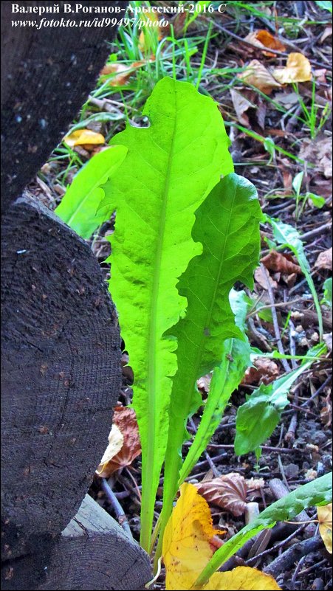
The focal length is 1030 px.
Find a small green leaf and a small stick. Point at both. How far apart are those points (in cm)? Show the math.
Small green leaf: at (159, 247), depth ≈ 47.1 cm
Small stick: at (275, 320), depth ≈ 66.6 cm
Offset in the image plane ≈ 8.2 cm
Depth offset = 66.6 − 47.1 = 19.5 cm
Total distance = √(offset in the image plane² + depth offset²) = √(8.2² + 19.5²) = 21.2 cm
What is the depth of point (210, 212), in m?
0.445
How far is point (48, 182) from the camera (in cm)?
75.3
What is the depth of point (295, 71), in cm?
86.5
